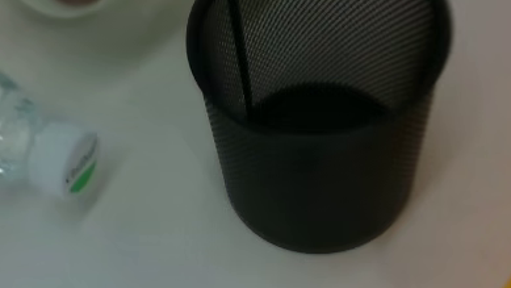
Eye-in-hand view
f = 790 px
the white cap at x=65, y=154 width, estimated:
2.8 centimeters
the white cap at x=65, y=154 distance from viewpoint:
32.5 centimeters
